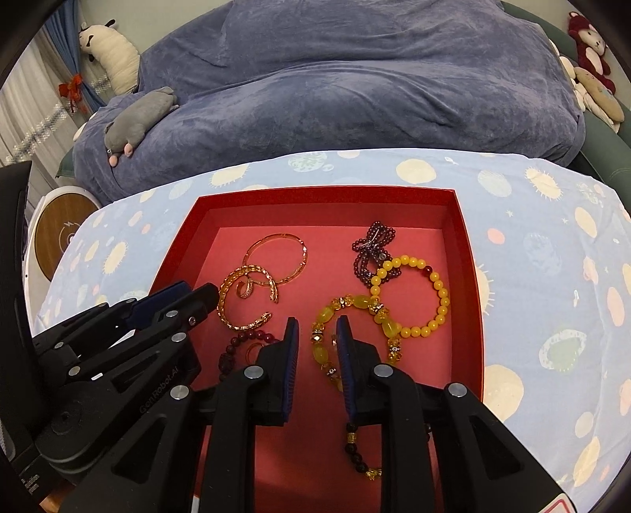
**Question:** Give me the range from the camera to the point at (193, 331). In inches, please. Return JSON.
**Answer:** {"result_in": 7.8}

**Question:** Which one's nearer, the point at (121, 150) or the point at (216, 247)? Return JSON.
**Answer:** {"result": "point at (216, 247)"}

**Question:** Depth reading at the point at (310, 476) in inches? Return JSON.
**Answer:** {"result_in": 4.8}

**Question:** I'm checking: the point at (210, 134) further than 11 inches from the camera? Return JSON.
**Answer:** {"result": true}

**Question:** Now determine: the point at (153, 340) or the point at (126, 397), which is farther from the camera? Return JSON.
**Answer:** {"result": "point at (153, 340)"}

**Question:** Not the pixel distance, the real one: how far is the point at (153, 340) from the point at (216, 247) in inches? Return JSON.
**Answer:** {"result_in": 6.9}

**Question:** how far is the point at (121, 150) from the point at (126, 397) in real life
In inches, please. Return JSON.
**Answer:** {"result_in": 47.1}

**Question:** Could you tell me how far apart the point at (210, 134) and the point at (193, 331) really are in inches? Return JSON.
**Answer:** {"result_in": 28.3}

